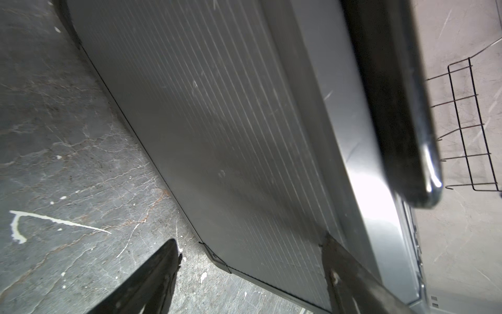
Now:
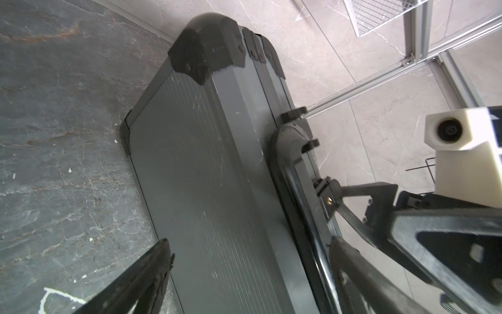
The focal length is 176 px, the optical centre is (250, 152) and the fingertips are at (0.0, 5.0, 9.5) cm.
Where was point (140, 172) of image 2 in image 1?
[106, 78]
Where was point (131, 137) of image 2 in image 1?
[71, 15]
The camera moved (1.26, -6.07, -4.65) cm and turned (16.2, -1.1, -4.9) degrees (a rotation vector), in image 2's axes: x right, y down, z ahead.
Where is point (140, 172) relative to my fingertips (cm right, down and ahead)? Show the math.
Same point in image 1: (106, 78)
Lens distortion: small
Corrected for the turn = (106, 78) rotated by (-16.2, 1.1, 4.9) degrees = (127, 122)
Parallax in y = 122 - 172 = -50 px
Pixels from centre = 122 - 152 = -30 px
Depth = (focal length · move down - pixels from centre · move ahead) / parallax = (176 · (-6.07) - (-30) · (-4.65)) / (-50) = (-1068.32 - 139.5) / (-50) = -1207.82 / (-50) = 24.2 cm
Right of the camera = (x - centre x) · depth / focal length = (140 - 250) · 24.2 / 176 = -15.1 cm
Down from the camera = (y - centre y) · depth / focal length = (172 - 152) · 24.2 / 176 = 2.8 cm
From the fingertips = (right, down, depth) - fingertips = (-15.1, 2.8, 24.2) - (0.0, 5.0, 9.5) = (-15.1, -2.2, 14.7) cm
If I closed now, would that point be between the fingertips? no
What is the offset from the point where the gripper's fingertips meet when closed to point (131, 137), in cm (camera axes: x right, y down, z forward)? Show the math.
Same point in image 1: (71, 15)
Lens distortion: small
Corrected for the turn = (71, 15) rotated by (-16.2, 1.1, 4.9) degrees = (113, 72)
Parallax in y = 72 - 137 = -65 px
Pixels from centre = 72 - 152 = -80 px
Depth = (focal length · move down - pixels from centre · move ahead) / parallax = (176 · (-6.07) - (-80) · (-4.65)) / (-65) = (-1068.32 - 372) / (-65) = -1440.32 / (-65) = 22.2 cm
Right of the camera ≈ -15.1 cm
Down from the camera ≈ -1.7 cm
From the fingertips = (right, down, depth) - fingertips = (-15.1, -1.7, 22.2) - (0.0, 5.0, 9.5) = (-15.1, -6.7, 12.7) cm
If I closed now, would that point be between the fingertips? no
